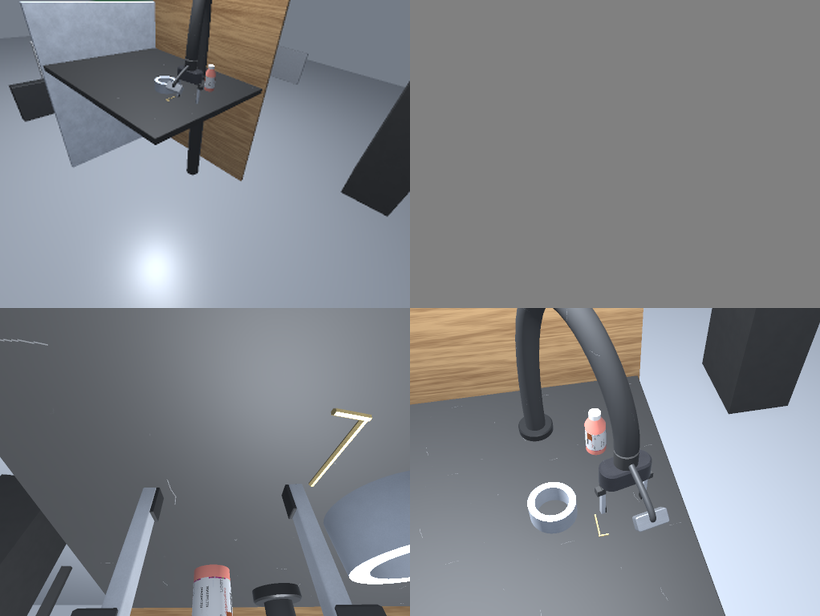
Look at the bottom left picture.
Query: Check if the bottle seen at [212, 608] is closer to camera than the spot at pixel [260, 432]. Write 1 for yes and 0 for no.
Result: 0
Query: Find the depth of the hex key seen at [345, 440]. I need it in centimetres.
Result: I'd say 11cm.
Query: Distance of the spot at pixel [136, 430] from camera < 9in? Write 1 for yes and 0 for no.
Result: 1
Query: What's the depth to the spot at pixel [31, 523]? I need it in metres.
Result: I'd estimate 1.01m.
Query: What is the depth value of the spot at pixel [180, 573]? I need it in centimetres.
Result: It's about 28cm away.
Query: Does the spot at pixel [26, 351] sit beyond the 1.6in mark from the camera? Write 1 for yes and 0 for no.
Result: 1
